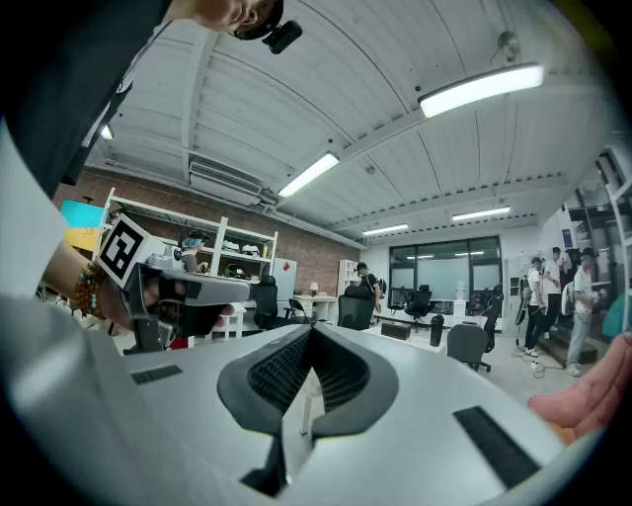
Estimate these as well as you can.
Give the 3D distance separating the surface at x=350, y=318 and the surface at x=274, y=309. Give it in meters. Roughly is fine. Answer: 1.3 m
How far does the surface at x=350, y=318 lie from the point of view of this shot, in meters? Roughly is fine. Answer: 1.9 m
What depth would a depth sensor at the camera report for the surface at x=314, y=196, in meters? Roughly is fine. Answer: 3.2 m
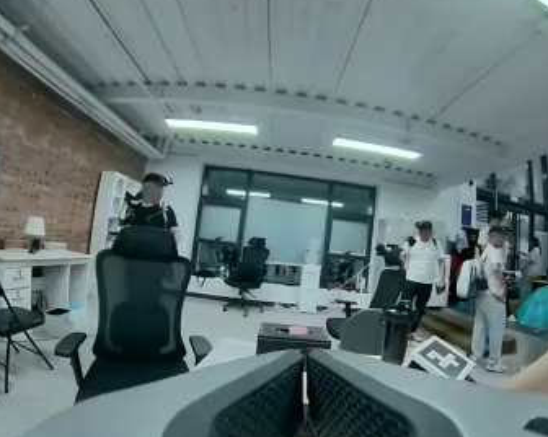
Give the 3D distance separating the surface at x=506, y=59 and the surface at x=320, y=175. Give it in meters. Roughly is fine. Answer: 3.5 m
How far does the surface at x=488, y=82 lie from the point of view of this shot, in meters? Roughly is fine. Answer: 1.7 m
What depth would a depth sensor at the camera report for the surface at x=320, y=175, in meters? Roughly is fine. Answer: 4.7 m
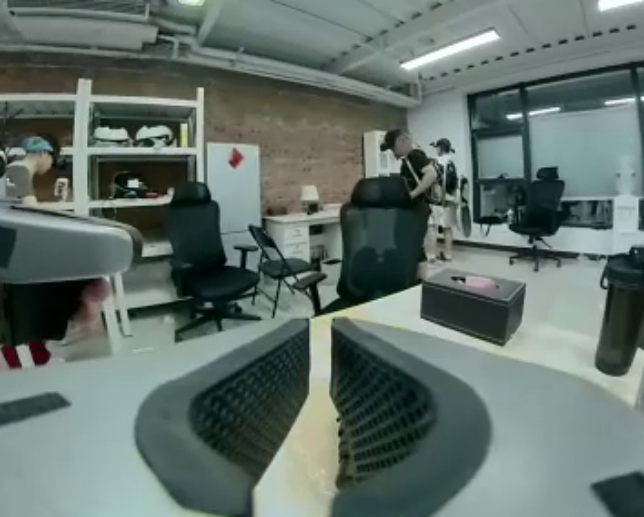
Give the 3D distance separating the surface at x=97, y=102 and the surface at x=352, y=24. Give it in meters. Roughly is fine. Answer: 2.7 m
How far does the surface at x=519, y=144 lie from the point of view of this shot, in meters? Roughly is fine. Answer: 3.5 m
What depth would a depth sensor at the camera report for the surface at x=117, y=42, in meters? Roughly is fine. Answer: 1.7 m
